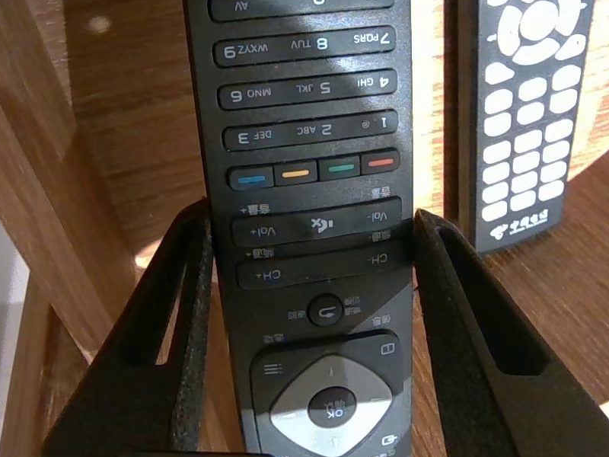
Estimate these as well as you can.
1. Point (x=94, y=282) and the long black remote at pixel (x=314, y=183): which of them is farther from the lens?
point (x=94, y=282)
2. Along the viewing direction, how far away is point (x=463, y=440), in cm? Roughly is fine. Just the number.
8
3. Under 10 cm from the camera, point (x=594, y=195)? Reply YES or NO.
NO
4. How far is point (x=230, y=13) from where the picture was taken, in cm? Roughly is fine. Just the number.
9
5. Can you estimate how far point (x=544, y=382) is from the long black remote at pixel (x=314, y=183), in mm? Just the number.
55
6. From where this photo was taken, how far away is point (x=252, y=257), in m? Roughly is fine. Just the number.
0.10
